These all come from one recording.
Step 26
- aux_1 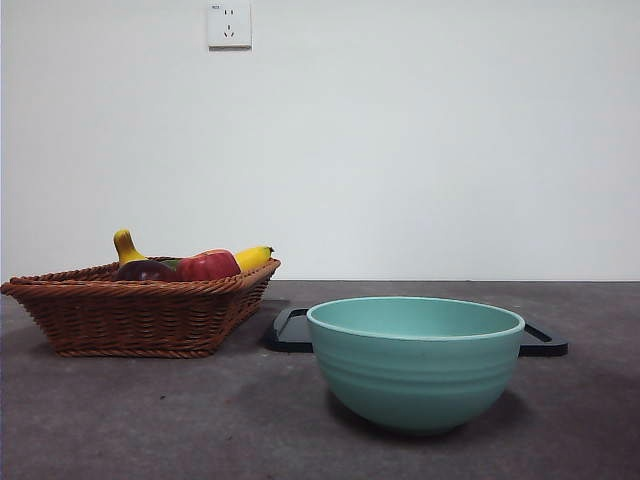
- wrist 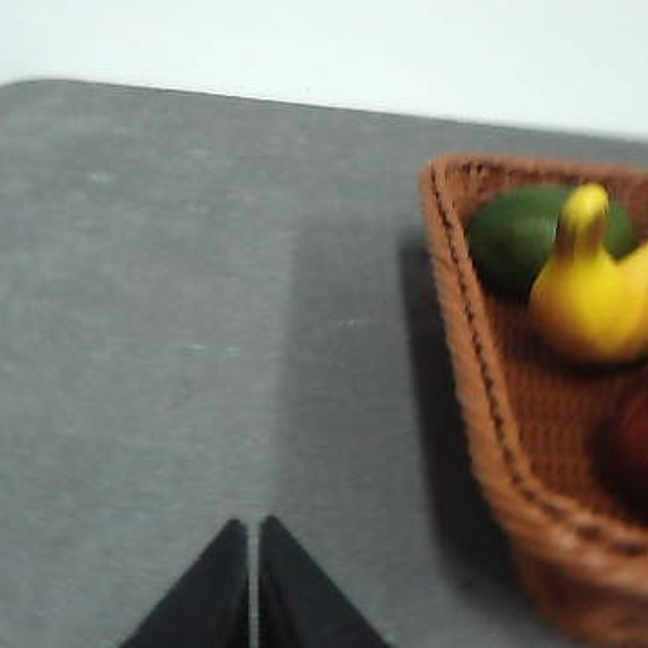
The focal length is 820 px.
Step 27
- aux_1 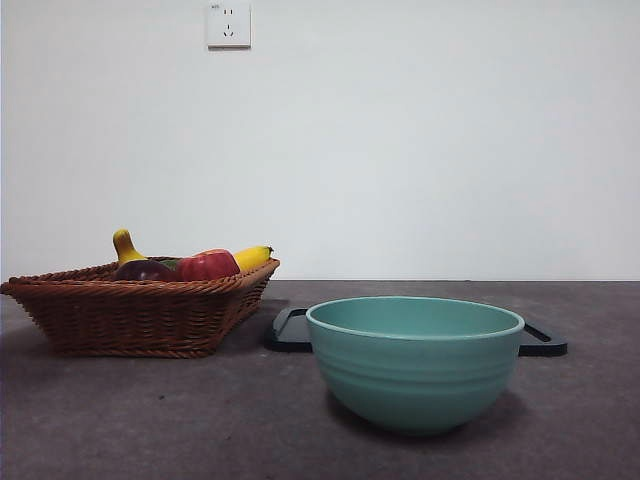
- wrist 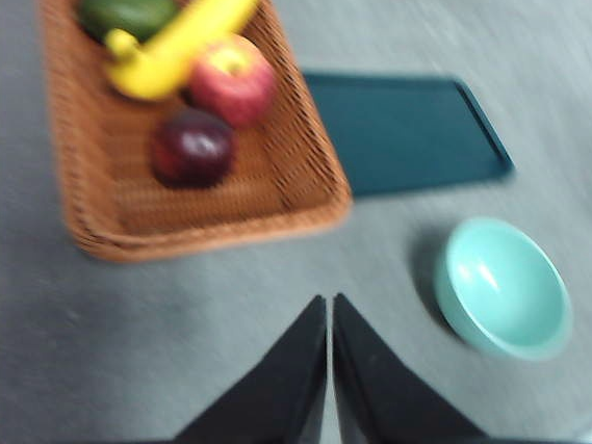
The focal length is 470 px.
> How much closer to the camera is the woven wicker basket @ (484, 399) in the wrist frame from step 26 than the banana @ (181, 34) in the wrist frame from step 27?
14.4cm
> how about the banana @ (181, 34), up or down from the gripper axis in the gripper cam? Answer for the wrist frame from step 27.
up
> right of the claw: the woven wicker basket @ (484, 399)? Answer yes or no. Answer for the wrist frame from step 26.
yes
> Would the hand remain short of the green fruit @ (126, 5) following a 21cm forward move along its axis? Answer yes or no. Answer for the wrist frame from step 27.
yes
